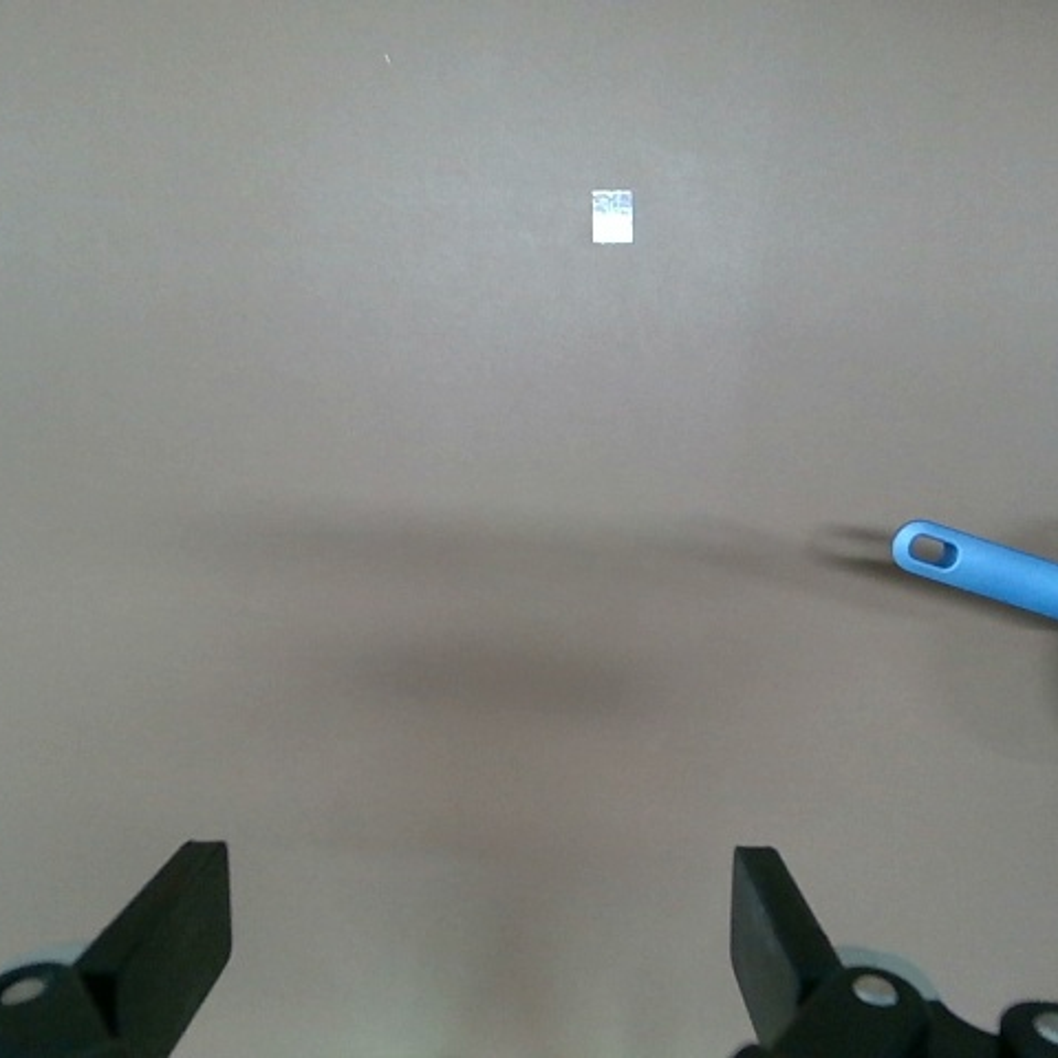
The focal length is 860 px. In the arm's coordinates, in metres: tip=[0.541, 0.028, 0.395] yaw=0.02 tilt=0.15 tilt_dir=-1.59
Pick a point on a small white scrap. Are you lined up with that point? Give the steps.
Small white scrap: pixel (611, 208)
Where the gripper would land: (525, 489)
Error right in the picture ≈ 0.055 m
Error up in the picture ≈ 0.172 m
Picture right, in the arm's axes = (cos(yaw), sin(yaw)) = (cos(0.02), sin(0.02)) = (1.000, 0.020)
Picture up, in the arm's axes = (-sin(yaw), cos(yaw)) = (-0.020, 1.000)
Move = error right * picture right + error up * picture up = 0.055 * (1.000, 0.020) + 0.172 * (-0.020, 1.000) = (0.052, 0.173) m
New position = tip + move = (0.541, 0.028) + (0.052, 0.173) = (0.593, 0.201) m
Length of the move = sqrt(0.052^2 + 0.173^2) = 0.181 m
Lined up (within 0.02 m)? 0.181 >= 0.02, so no
